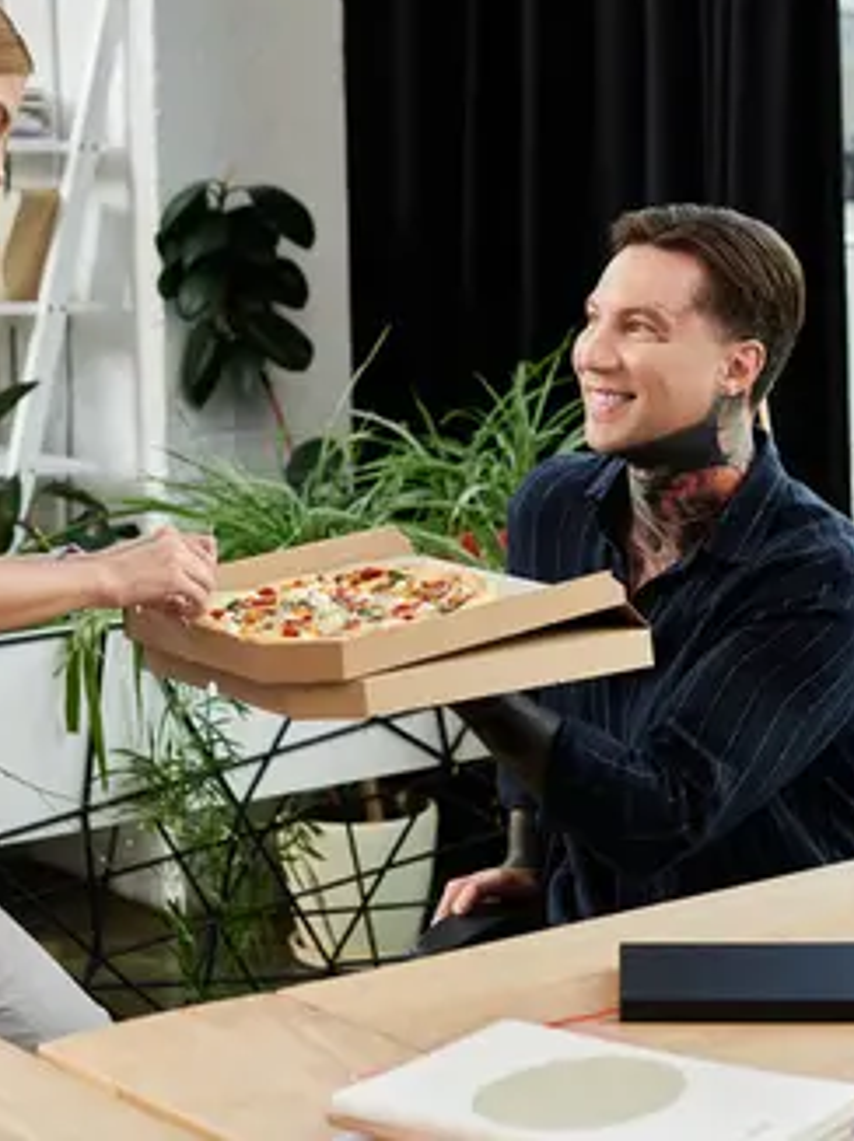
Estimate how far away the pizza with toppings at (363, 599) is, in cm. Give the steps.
Endpoints: (210, 627), (485, 577)
Physical size ≈ 25.7 cm
Size in pixels = √((485 - 210)² + (627 - 577)²) = 280 px
Focal length ≈ 3040 px
Depth = focal length · physical size / size in pixels = 3040 · 25.7 / 280 = 279.0 cm
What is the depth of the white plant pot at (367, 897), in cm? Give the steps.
Endpoints: (357, 820), (357, 966)
Physical size ≈ 22.0 cm
Size in pixels = 966 - 820 = 146 px
Depth = focal length · physical size / size in pixels = 3040 · 22.0 / 146 = 458.1 cm
